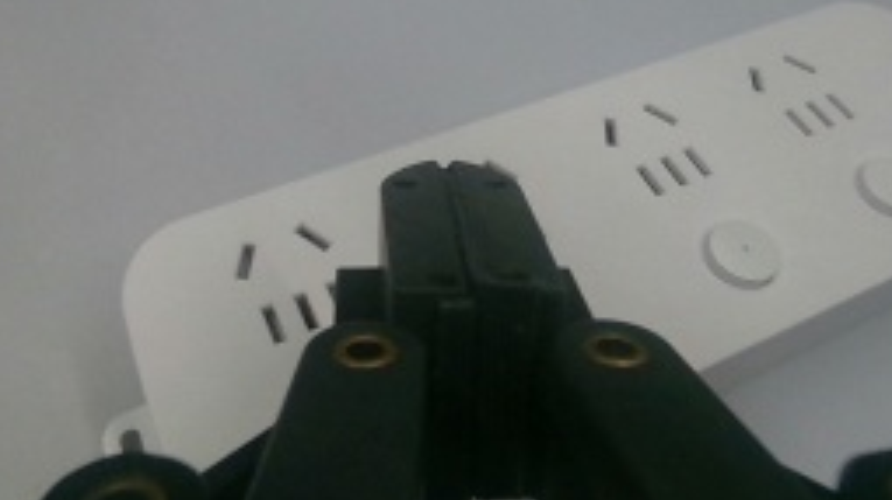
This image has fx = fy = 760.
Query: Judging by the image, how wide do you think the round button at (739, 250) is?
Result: 1.4 cm
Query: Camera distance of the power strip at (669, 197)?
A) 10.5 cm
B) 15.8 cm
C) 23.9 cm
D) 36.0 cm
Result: B
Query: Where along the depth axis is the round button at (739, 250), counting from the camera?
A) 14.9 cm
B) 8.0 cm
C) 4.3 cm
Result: A
